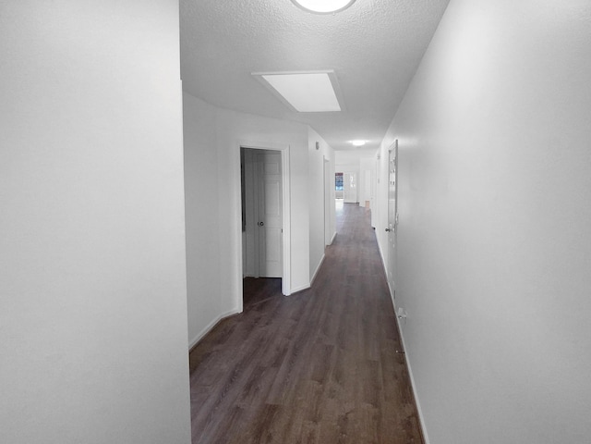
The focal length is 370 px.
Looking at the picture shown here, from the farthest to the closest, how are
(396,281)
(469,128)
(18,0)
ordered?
(396,281), (469,128), (18,0)

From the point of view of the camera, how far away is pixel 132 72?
42.7 inches

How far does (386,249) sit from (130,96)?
5653 mm

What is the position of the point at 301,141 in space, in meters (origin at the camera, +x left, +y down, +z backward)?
(-0.08, -1.10, -5.05)

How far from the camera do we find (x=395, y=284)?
4.34 meters

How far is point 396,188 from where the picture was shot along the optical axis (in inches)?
166

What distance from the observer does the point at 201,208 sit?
3697 millimetres

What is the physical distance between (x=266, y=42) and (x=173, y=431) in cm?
203

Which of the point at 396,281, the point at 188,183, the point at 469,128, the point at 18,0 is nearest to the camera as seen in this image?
the point at 18,0

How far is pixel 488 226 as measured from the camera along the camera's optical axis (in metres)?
1.21

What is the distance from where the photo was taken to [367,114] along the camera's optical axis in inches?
176

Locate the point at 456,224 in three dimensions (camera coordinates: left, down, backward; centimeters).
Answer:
(-71, 1, -161)

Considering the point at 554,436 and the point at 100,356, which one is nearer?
the point at 554,436

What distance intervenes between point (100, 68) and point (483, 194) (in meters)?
1.23

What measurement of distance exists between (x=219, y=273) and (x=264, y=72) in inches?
89.6

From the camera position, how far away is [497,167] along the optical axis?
44.8 inches

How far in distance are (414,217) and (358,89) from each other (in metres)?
1.28

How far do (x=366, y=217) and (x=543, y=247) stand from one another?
1400cm

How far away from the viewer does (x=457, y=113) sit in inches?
62.6

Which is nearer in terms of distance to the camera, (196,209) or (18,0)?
(18,0)

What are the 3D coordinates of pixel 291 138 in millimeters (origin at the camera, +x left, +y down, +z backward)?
(56, -1116, -4918)

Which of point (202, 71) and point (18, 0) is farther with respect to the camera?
point (202, 71)

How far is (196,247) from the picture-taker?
3.61 metres
